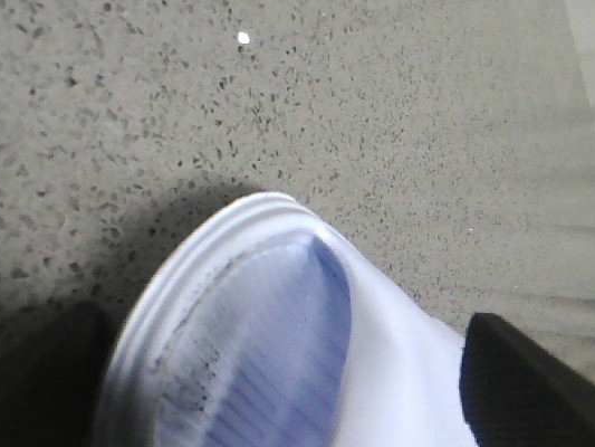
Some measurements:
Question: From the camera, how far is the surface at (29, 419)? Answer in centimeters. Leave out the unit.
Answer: 8.6

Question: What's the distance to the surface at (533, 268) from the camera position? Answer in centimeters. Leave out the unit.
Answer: 41.5

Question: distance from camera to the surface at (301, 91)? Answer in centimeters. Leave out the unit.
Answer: 19.0

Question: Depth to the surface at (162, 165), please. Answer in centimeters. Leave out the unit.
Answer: 14.2

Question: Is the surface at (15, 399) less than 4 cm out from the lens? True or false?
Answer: false

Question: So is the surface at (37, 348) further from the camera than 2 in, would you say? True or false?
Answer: true

